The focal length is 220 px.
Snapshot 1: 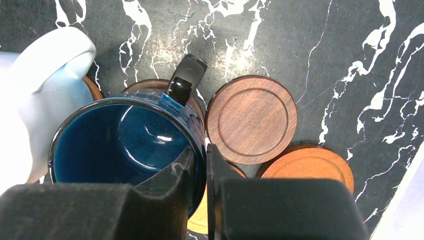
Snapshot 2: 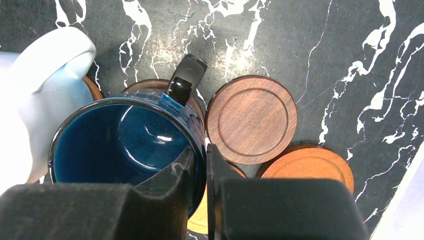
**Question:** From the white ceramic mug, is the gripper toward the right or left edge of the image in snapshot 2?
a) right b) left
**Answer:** a) right

